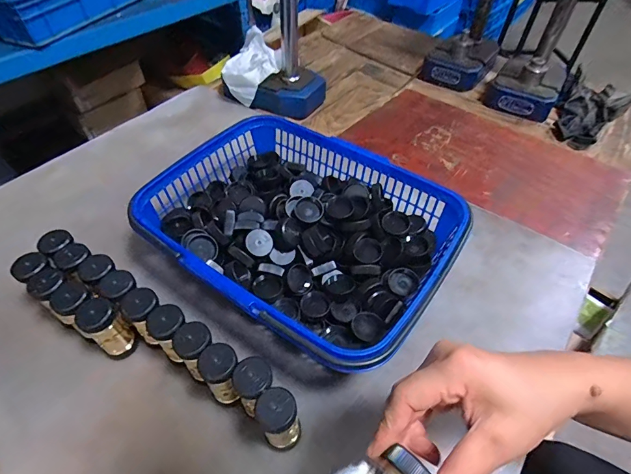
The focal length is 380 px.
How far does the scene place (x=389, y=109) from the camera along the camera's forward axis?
0.750 metres

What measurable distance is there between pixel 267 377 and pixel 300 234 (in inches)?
6.77

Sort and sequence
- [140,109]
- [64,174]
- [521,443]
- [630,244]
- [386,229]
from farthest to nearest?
1. [140,109]
2. [630,244]
3. [64,174]
4. [386,229]
5. [521,443]

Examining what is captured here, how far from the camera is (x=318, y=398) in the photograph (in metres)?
0.390

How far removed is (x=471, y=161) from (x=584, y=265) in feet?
0.784

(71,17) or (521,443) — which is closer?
(521,443)

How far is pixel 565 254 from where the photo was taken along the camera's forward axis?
20.09 inches

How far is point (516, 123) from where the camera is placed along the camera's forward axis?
0.749 meters

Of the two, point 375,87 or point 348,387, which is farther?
point 375,87

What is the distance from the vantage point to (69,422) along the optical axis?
0.373m

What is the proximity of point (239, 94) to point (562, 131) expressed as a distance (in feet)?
2.050

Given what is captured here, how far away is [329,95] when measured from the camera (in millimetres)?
824

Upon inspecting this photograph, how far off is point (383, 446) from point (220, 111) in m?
0.661

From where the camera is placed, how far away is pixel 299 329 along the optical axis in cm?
34.0

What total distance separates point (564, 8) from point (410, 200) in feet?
1.556

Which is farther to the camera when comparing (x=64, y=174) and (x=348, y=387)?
(x=64, y=174)

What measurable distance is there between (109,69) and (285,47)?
1160 millimetres

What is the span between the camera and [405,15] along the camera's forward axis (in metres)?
1.876

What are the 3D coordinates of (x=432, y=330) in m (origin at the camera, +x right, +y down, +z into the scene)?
(0.136, 0.108, 0.443)

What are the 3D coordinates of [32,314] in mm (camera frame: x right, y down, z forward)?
(-332, 90, 447)

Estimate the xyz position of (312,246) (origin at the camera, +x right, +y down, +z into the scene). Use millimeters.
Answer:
(-3, 11, 444)

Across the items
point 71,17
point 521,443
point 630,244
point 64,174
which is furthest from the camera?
point 630,244

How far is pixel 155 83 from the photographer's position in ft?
5.432
